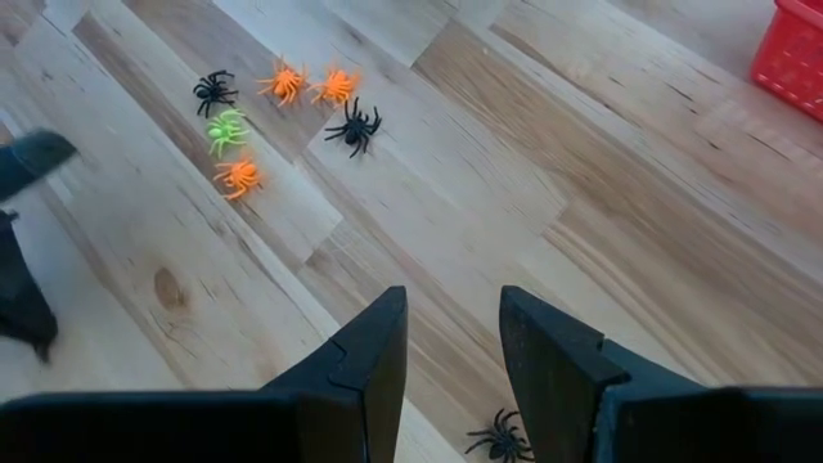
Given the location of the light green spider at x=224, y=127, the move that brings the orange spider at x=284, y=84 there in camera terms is 4 cm left, 3 cm down and 1 cm forward.
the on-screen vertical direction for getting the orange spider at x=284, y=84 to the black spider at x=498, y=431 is down
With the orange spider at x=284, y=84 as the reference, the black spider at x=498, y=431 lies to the right in the picture.
